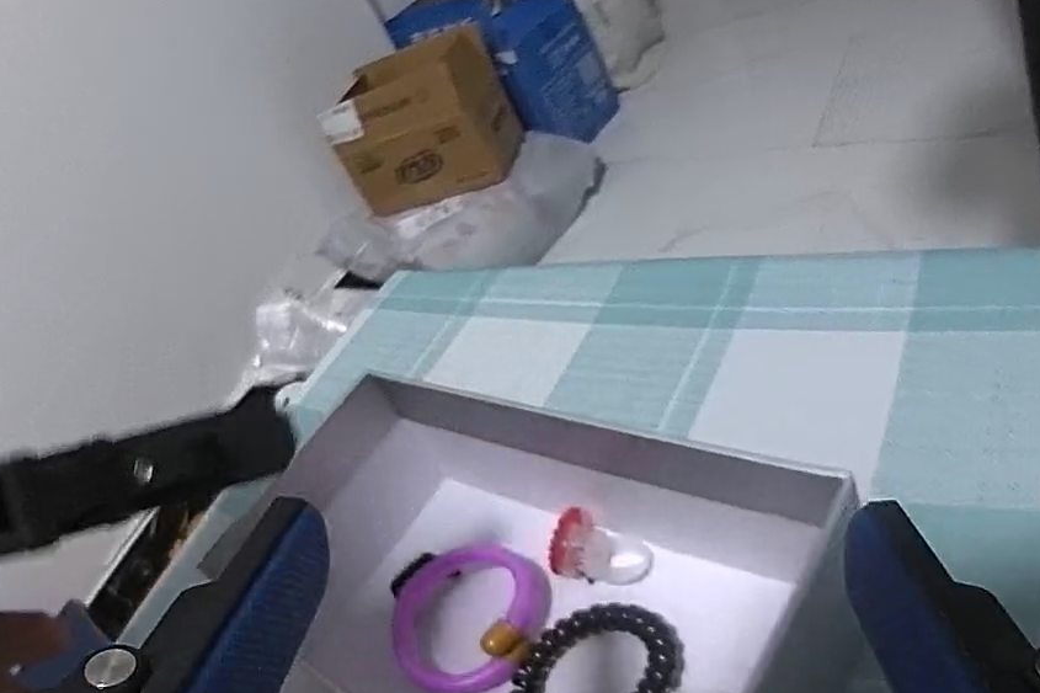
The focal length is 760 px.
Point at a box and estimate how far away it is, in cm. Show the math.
Pixel: (424, 126)
Edges: (342, 163), (502, 91)
Span in the image = √((502 − 342)² + (163 − 91)²) = 175 px
Physical span ≈ 29.1 cm
Depth = focal length × physical span ÷ span in the image = 760 × 29.1 ÷ 175 = 126.4 cm
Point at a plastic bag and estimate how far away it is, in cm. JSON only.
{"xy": [506, 227], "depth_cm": 115.6}
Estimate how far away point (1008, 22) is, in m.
1.255
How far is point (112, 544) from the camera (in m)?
0.942
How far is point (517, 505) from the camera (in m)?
0.270
